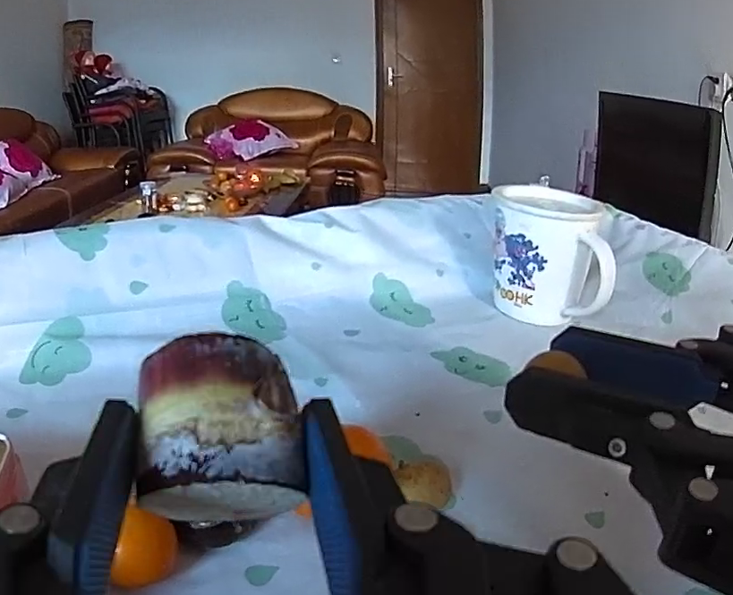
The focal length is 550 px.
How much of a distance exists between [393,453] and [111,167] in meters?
3.28

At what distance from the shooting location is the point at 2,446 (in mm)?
176

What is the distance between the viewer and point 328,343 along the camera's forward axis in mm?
382

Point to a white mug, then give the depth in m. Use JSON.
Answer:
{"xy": [547, 256], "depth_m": 0.410}

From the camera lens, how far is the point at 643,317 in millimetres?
439

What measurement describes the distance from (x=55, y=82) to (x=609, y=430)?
4.70 meters

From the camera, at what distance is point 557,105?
3085mm

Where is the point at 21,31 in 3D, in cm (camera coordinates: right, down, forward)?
(-244.1, -201.1, 310.4)

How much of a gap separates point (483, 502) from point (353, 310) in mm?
221

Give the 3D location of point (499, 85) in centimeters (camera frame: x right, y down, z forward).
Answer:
(112.7, -161.9, 402.6)

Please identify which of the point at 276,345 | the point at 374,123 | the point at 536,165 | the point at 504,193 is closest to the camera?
the point at 276,345

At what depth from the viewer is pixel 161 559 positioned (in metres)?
0.17

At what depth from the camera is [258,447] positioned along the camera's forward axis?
10.0 centimetres

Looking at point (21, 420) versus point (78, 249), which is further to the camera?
point (78, 249)

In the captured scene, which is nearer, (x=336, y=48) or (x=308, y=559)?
(x=308, y=559)

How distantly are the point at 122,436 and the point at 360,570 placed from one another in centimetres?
5.3

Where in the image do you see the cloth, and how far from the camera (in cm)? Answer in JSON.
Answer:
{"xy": [216, 310], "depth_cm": 39.7}

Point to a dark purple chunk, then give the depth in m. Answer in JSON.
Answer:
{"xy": [217, 426], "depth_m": 0.100}

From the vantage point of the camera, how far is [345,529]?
81 mm

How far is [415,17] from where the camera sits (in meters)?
3.96
